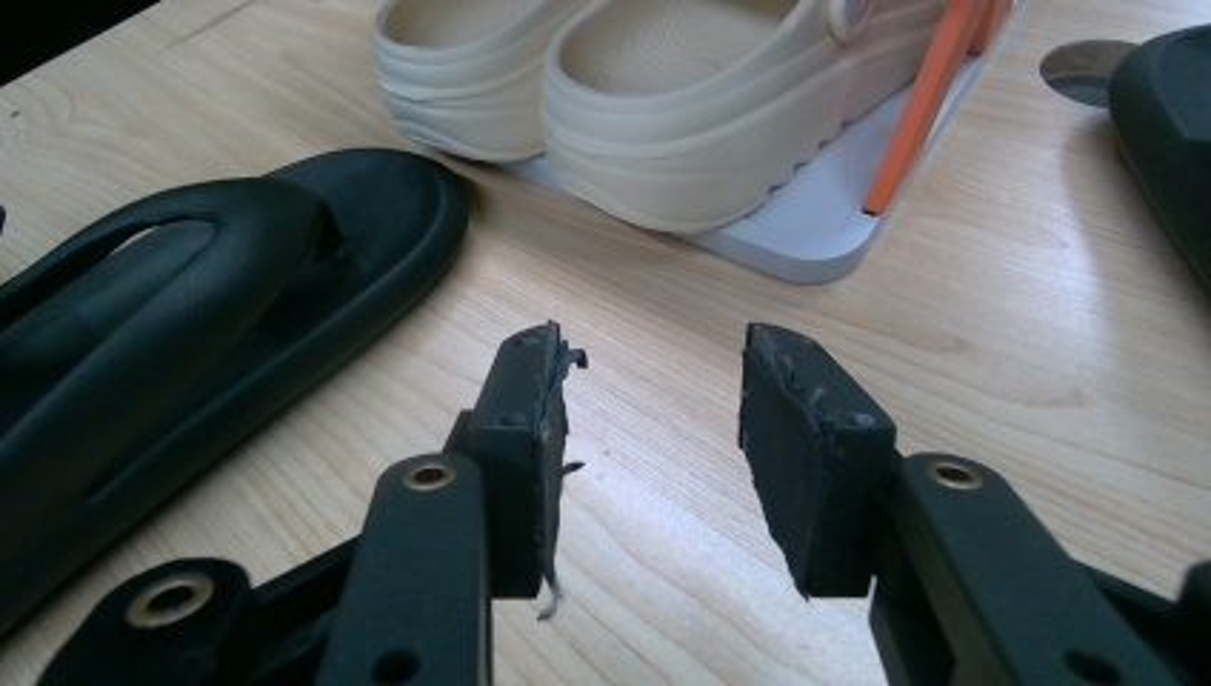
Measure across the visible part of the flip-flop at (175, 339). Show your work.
Actual size ≈ 8.6 cm
Endpoints: (87, 228), (249, 431)
Size in pixels = √((249 − 87)² + (431 − 228)²) = 260 px
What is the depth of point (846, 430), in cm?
7.1
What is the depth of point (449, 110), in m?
0.232
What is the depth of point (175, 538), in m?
0.196
